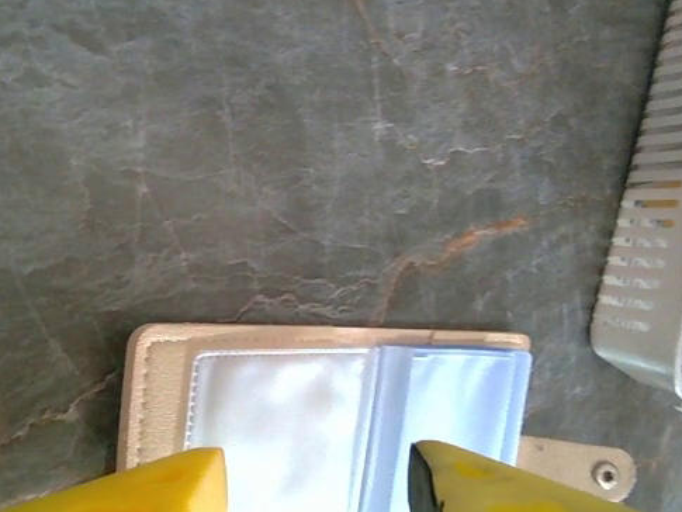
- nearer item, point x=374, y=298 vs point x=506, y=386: point x=374, y=298
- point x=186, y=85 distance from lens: 11.9 centimetres
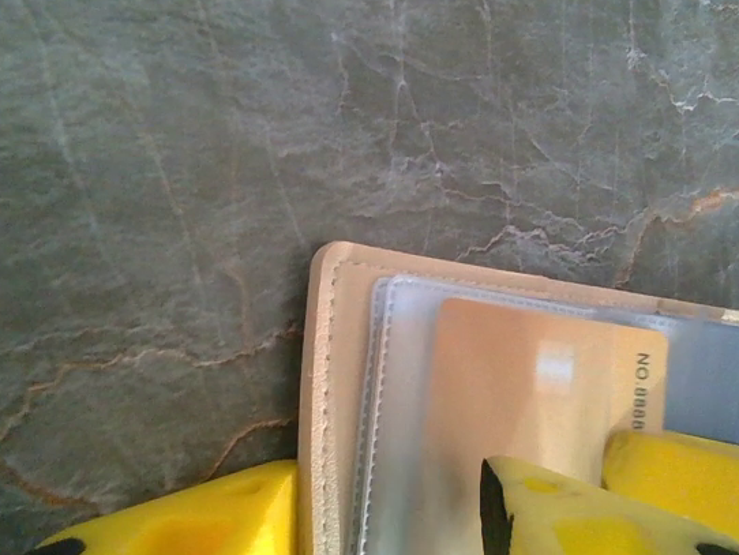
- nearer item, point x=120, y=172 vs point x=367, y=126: point x=120, y=172
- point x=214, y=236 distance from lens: 8.3 centimetres
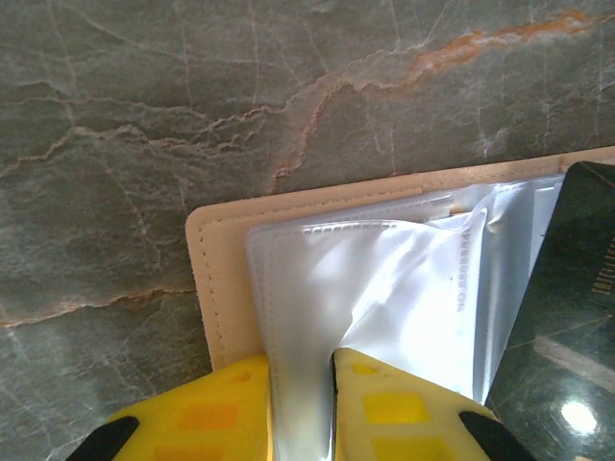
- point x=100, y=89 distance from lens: 7.4 centimetres
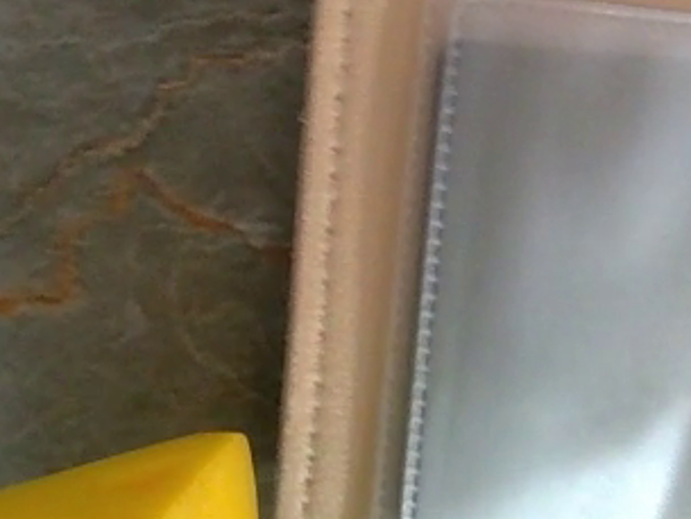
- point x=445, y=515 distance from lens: 11.5 centimetres
